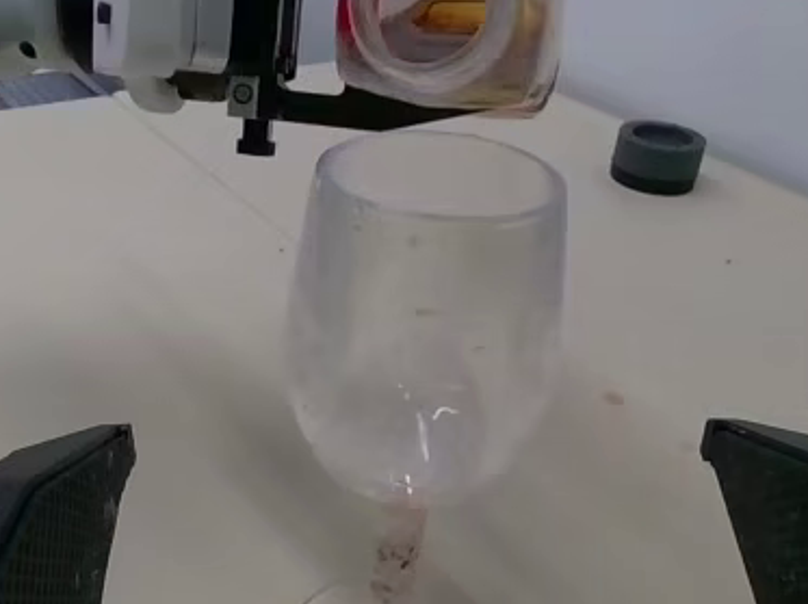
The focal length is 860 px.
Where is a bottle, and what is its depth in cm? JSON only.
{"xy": [449, 3], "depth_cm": 21.3}
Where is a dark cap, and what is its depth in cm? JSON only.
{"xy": [657, 159], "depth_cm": 62.6}
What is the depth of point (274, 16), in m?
0.254
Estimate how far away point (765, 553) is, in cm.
9.1
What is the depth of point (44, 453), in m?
0.089
